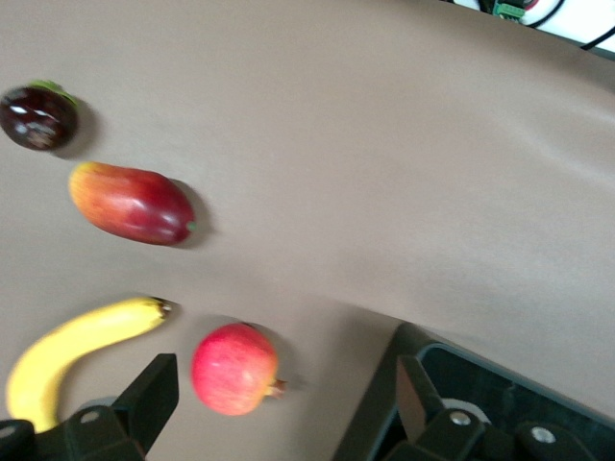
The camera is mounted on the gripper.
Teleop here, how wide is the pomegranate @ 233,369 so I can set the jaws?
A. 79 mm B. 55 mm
A

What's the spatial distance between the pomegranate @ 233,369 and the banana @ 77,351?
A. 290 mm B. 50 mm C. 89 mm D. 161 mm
D

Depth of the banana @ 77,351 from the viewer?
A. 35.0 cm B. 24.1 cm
A

